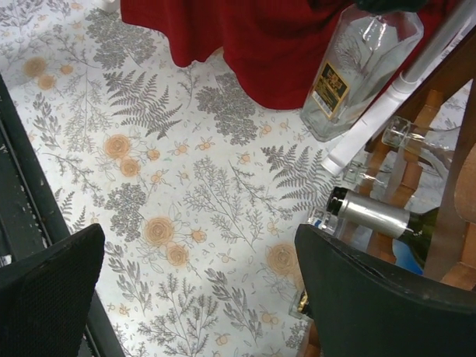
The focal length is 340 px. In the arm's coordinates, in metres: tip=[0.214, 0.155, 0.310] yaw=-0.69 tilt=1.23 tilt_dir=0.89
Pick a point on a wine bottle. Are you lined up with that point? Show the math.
Wine bottle: pixel (402, 225)
Spot straight below the gripper: (211, 287)
Offset right in the image ~ 0.175 m
Offset up in the image ~ 0.039 m
Image right, in the arm's axes = (cos(yaw), sin(yaw)) = (cos(-0.69), sin(-0.69)) = (0.771, -0.637)
Image up, in the arm's axes = (-sin(yaw), cos(yaw)) = (0.637, 0.771)
Move = offset right * image right + offset up * image up = 0.175 * (0.771, -0.637) + 0.039 * (0.637, 0.771) = (0.160, -0.081) m
New position = tip + move = (0.214, 0.155) + (0.160, -0.081) = (0.374, 0.074) m
Length of the move = sqrt(0.160**2 + (-0.081)**2) = 0.179 m
Lined up (within 0.02 m)? 0.179 >= 0.02, so no
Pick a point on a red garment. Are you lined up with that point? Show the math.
Red garment: pixel (276, 25)
Spot straight below the gripper: (211, 287)
Offset right in the image ~ 0.100 m
Offset up in the image ~ 0.352 m
Image right, in the arm's axes = (cos(yaw), sin(yaw)) = (cos(-0.69), sin(-0.69)) = (0.771, -0.637)
Image up, in the arm's axes = (-sin(yaw), cos(yaw)) = (0.637, 0.771)
Move = offset right * image right + offset up * image up = 0.100 * (0.771, -0.637) + 0.352 * (0.637, 0.771) = (0.301, 0.208) m
New position = tip + move = (0.214, 0.155) + (0.301, 0.208) = (0.515, 0.363) m
Length of the move = sqrt(0.301**2 + 0.208**2) = 0.366 m
Lined up (within 0.02 m)? 0.366 >= 0.02, so no
